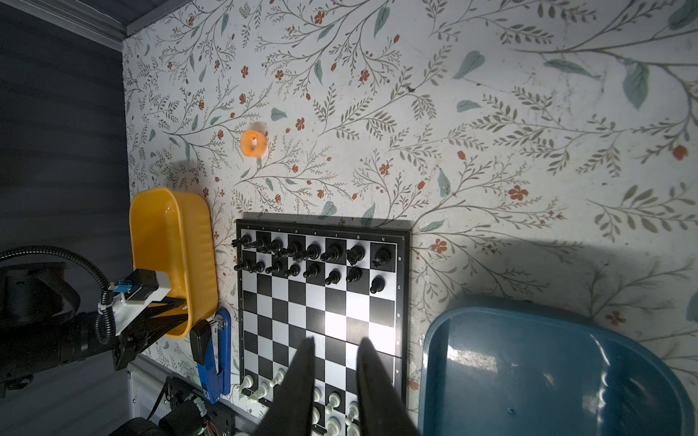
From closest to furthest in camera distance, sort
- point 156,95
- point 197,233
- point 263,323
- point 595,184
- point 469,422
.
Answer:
point 595,184 < point 469,422 < point 263,323 < point 197,233 < point 156,95

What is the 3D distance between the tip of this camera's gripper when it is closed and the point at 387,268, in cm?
20.7

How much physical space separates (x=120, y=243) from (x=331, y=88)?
2.181 ft

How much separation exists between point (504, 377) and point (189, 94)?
62.3cm

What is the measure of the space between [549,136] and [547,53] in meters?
0.071

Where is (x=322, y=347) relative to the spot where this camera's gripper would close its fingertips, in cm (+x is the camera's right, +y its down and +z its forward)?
(-1.9, 12.5, 24.6)

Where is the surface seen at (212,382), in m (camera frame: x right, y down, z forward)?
(-0.220, 0.282, 0.433)

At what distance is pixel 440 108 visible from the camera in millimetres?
271

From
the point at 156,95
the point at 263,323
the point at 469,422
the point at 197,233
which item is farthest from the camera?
the point at 156,95

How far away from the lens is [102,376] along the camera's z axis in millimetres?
607

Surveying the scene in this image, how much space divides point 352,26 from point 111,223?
69.6 cm

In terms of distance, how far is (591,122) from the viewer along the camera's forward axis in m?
0.215

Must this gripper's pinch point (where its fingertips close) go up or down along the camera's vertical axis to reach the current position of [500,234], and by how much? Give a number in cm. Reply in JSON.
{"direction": "up", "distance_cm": 2.9}

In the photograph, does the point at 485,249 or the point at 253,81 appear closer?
the point at 485,249

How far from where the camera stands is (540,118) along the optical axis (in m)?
0.231

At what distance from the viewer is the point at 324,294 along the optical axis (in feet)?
1.095

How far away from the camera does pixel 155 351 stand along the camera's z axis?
0.578 metres

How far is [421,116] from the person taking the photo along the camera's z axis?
28.0 centimetres

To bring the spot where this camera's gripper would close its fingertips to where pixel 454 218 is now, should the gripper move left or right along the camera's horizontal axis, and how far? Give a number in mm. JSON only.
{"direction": "right", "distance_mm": 131}

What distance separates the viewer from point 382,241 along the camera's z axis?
11.50 inches

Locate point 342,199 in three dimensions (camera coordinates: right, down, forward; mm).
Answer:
(6, -16, 332)

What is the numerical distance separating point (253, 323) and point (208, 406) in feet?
0.775

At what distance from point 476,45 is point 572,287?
0.240 m

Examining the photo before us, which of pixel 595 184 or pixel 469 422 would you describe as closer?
pixel 595 184

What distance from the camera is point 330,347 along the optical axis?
334 mm

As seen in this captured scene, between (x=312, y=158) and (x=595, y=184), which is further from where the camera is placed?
(x=312, y=158)

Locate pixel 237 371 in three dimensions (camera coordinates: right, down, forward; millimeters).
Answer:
(-182, 272, 448)
